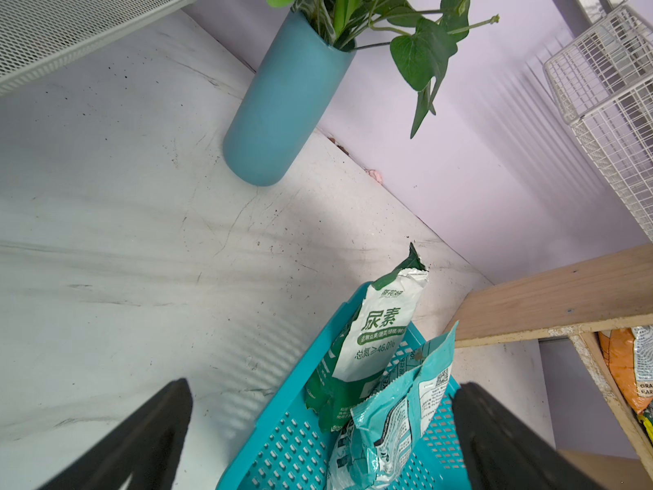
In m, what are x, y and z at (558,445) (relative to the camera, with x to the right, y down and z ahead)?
(0.544, 0.439, 0.649)

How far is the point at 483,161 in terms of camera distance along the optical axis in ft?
1.66

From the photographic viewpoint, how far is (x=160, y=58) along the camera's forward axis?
39.7cm

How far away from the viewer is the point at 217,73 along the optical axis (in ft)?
1.48

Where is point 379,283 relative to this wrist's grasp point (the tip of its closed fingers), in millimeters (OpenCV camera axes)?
(45, -18, 139)

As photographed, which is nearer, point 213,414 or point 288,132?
point 213,414

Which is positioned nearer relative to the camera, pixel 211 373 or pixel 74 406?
pixel 74 406

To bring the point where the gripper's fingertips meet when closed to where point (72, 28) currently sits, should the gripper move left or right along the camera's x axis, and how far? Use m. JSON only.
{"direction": "left", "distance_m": 0.149}

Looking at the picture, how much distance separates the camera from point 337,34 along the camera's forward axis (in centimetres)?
24.6

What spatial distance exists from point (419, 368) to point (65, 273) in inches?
13.32

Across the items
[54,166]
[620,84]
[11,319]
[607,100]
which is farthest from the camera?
[620,84]

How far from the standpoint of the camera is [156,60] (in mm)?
392

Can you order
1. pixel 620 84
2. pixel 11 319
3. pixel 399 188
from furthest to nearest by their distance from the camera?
pixel 399 188, pixel 620 84, pixel 11 319

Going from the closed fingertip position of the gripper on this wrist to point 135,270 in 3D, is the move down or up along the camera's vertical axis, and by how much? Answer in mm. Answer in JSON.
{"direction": "up", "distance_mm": 24}

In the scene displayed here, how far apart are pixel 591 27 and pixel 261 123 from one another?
41.1cm

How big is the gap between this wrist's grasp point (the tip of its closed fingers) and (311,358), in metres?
0.17

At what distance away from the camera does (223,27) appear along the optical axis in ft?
1.52

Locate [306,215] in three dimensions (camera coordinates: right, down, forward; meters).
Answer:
(-0.033, -0.045, 0.451)

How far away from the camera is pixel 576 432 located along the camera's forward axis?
2.108 feet

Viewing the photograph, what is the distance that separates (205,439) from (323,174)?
0.40m

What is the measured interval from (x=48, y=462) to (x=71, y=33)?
0.29 m

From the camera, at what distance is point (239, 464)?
19.8 centimetres

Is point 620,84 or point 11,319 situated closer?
point 11,319

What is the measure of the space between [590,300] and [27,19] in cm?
61.7

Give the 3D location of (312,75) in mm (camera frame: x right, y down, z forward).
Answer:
(-15, -159, 273)

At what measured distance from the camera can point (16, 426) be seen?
0.699 ft

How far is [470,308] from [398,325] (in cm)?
37.2
